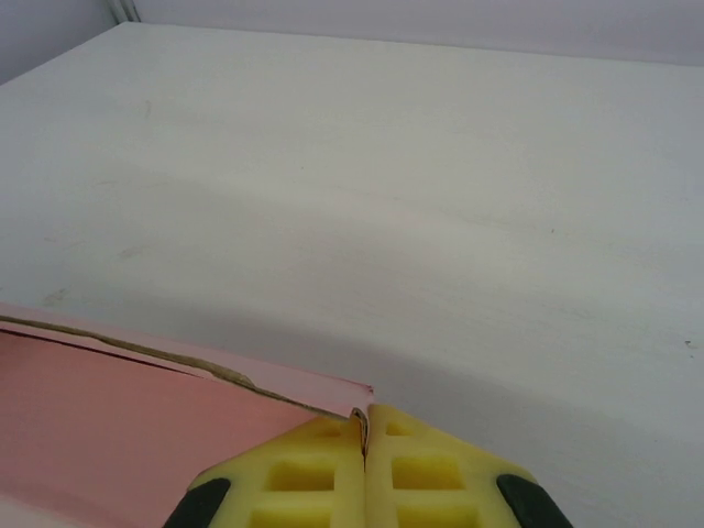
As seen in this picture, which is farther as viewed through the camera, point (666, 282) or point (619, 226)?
point (619, 226)

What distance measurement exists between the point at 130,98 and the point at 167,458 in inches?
15.84

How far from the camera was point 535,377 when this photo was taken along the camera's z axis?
209mm

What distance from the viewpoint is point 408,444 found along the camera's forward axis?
0.074 m

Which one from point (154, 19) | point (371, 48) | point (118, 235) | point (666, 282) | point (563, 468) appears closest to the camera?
point (563, 468)

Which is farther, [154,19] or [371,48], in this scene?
[154,19]

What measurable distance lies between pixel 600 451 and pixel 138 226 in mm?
313

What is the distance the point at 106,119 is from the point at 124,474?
1.210 feet

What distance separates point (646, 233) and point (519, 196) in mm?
79

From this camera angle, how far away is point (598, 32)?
429 mm

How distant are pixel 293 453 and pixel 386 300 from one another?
177mm

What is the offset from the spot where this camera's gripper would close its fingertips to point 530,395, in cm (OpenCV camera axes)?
(8.3, 2.7, 10.9)

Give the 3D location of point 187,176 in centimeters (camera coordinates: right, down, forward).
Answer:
(-13.6, -7.1, 34.8)

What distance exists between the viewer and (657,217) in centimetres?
27.2

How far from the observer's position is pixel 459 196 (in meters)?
0.302

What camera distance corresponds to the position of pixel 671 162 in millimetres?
307

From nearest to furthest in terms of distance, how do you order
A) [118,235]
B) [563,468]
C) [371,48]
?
[563,468] → [118,235] → [371,48]

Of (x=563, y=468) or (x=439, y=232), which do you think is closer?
(x=563, y=468)

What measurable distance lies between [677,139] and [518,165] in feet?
0.410

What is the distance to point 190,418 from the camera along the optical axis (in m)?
0.205

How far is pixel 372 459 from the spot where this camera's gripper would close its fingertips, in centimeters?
2.4

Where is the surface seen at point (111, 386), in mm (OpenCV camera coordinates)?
(-127, 64, 222)

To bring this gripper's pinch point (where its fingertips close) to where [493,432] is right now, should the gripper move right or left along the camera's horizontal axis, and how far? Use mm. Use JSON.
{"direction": "right", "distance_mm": 62}

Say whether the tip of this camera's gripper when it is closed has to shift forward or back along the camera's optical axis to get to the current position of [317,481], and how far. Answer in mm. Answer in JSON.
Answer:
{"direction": "back", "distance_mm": 21}

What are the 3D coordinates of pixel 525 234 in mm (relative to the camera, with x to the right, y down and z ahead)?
(108, -18, 272)

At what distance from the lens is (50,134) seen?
417 mm

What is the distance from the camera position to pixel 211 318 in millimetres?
250
